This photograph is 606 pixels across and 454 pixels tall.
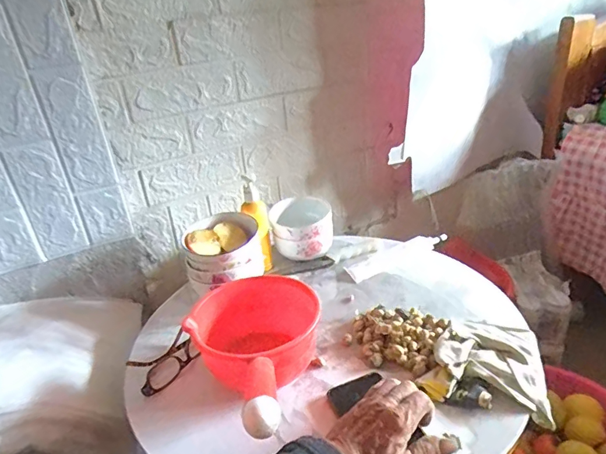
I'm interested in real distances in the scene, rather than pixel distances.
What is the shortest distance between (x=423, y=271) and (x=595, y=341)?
2.289 ft

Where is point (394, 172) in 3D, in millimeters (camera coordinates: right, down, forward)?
(224, -134, 1087)

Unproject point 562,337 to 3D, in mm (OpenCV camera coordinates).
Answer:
(596, 254, 1018)

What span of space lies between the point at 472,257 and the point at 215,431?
0.843 metres

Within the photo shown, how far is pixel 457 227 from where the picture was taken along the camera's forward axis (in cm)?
119.7

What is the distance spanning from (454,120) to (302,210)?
0.436 m

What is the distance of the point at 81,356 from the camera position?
68.9 centimetres

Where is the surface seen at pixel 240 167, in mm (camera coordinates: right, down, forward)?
(-127, -121, 904)

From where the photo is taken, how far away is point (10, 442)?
0.558 m

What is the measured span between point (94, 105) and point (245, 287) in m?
0.398

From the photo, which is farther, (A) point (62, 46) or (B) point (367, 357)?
(A) point (62, 46)

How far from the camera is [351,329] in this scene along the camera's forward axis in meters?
0.668

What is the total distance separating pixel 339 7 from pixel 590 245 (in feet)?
2.935

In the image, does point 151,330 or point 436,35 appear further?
point 436,35

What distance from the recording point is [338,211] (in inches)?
42.19

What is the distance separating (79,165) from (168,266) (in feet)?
0.816

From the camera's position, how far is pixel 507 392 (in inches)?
21.00

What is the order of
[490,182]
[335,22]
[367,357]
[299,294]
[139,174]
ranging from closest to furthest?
[367,357] < [299,294] < [139,174] < [335,22] < [490,182]

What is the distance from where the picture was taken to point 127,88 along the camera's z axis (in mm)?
753

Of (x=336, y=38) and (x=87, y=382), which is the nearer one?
(x=87, y=382)

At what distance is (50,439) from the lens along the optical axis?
577mm

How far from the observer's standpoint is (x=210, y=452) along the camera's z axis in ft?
1.716

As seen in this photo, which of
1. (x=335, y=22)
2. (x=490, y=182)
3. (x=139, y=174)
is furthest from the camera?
(x=490, y=182)
